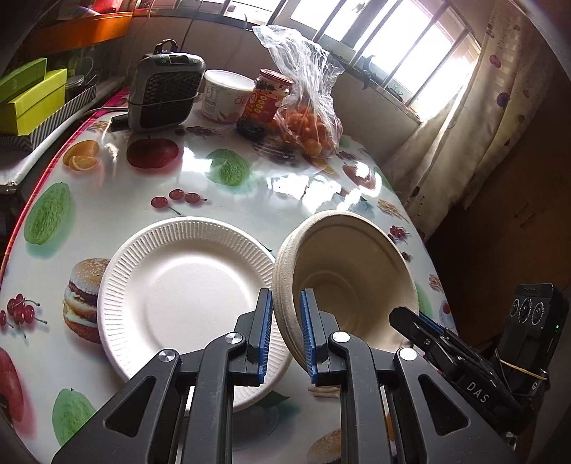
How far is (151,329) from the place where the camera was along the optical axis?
0.142m

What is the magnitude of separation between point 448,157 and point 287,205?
56.2cm

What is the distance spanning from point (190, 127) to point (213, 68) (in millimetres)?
311

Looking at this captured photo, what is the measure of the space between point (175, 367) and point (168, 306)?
0.114 m

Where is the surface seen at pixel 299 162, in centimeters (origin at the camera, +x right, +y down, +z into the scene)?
(3.1, -15.2, 41.3)

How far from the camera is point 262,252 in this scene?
0.708 ft

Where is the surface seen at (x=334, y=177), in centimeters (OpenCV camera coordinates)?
(10.5, -13.1, 44.2)

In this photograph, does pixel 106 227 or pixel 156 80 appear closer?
pixel 106 227

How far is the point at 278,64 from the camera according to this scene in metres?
0.342

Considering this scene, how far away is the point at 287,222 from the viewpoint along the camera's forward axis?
299 mm

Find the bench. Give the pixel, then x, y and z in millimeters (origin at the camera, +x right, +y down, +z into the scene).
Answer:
[249,192], at (-48, -66, 300)

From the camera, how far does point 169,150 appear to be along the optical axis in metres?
0.279

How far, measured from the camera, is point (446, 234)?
2.893 ft

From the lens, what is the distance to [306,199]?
1.142 ft

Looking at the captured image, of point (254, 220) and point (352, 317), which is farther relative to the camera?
point (254, 220)

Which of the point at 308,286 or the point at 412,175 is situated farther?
the point at 412,175

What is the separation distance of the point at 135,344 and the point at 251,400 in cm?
9.9

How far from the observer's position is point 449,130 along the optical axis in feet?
1.496
